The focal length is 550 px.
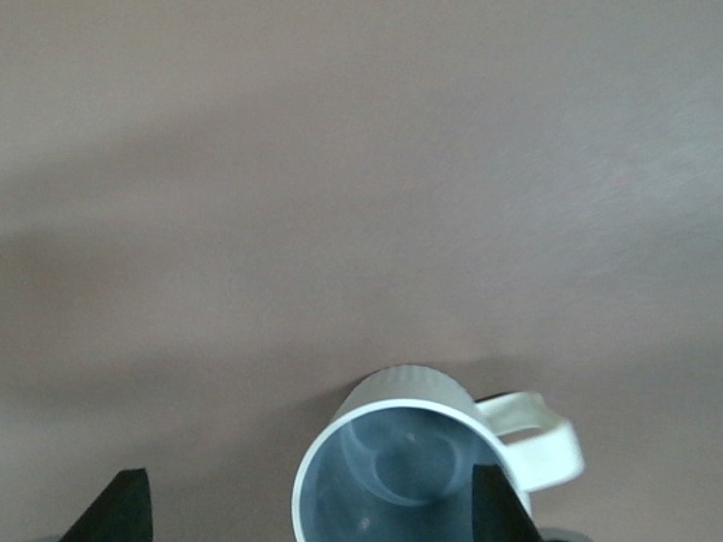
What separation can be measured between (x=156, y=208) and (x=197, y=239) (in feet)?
0.094

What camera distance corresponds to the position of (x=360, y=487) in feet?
0.863

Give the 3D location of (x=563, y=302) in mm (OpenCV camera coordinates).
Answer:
(102, 16, 278)

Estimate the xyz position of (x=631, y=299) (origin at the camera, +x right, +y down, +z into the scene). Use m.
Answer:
(0.135, 0.014, 0.275)

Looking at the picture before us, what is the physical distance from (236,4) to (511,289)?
20.8 centimetres

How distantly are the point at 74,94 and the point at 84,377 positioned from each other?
15.6cm

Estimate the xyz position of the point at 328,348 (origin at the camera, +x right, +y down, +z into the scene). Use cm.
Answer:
(-1.7, 4.1, 28.8)

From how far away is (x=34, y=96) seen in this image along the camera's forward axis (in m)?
0.298

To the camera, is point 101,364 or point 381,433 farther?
point 101,364

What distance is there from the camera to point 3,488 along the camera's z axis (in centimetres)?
30.2

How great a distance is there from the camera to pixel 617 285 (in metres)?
0.276

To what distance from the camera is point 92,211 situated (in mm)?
296

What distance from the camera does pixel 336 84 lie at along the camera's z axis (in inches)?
11.36

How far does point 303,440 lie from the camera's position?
0.288 m

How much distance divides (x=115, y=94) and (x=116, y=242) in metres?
0.081

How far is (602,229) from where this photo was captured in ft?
0.907

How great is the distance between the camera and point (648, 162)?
275mm

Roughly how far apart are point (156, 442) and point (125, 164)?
15.2 centimetres

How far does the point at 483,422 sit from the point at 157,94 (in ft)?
0.769
